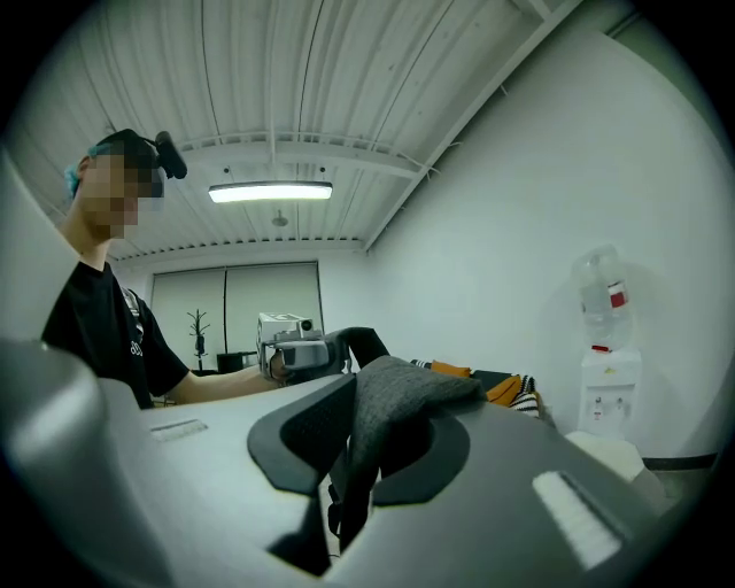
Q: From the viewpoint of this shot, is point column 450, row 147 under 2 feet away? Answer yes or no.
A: no
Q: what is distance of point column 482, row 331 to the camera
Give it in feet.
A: 4.3 feet
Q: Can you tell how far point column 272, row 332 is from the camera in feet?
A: 0.8 feet
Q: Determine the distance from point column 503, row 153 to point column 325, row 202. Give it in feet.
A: 6.9 feet
